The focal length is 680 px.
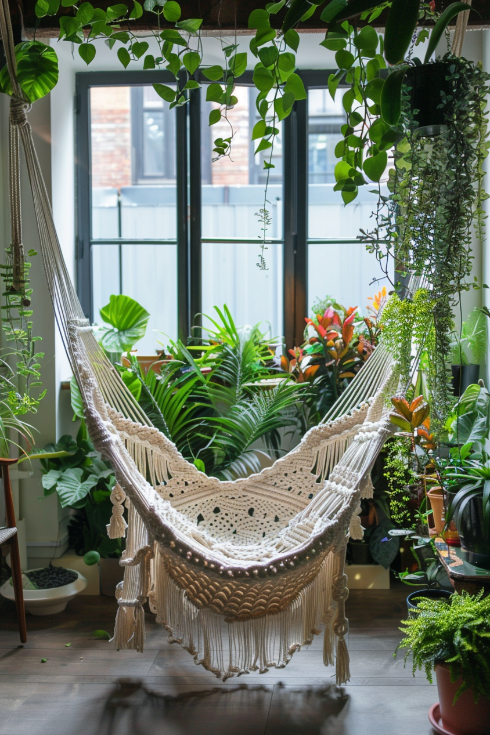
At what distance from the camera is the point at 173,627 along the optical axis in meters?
1.81

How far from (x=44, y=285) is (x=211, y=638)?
4.97 feet

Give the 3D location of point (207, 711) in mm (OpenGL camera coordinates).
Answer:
(-97, -888, -1757)

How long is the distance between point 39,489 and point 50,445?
0.61 feet

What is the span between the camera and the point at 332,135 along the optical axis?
2.95m

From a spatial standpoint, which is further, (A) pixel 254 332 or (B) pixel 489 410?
(A) pixel 254 332

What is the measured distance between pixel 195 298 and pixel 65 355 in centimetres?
61

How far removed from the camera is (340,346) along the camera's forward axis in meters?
2.67

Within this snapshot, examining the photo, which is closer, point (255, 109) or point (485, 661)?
point (485, 661)

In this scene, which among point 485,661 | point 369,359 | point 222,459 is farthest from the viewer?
point 222,459

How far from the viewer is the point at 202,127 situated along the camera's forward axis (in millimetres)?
2966

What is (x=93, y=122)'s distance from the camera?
117 inches

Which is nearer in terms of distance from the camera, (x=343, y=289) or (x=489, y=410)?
(x=489, y=410)

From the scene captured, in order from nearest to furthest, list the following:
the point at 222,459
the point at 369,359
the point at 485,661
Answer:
the point at 485,661 < the point at 369,359 < the point at 222,459

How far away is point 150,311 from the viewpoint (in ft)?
9.90

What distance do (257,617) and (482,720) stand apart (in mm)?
567

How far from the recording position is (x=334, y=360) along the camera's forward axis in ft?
8.78

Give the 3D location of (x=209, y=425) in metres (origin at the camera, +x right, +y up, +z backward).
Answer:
(-0.14, -0.22, -2.58)

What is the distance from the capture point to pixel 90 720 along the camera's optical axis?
5.62 feet

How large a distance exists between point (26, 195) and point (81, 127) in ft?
1.64

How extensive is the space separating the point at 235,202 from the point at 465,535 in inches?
71.5

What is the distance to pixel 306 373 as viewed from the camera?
2678mm

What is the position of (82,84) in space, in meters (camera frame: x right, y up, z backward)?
(-0.71, 1.23, -2.92)
